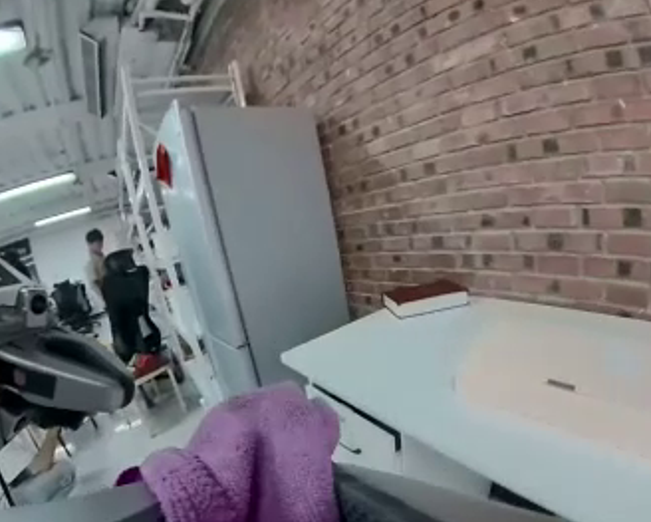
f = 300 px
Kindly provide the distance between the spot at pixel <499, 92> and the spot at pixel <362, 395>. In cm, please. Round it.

85 cm

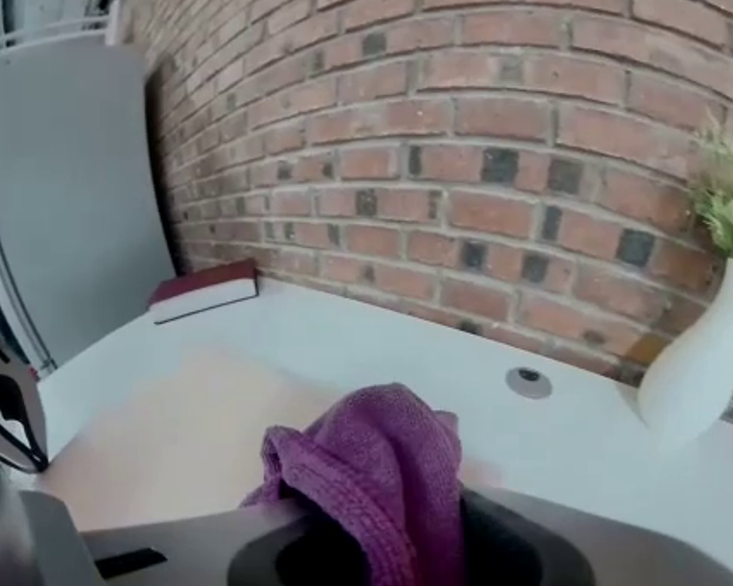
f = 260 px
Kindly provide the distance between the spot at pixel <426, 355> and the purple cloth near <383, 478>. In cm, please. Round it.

27 cm

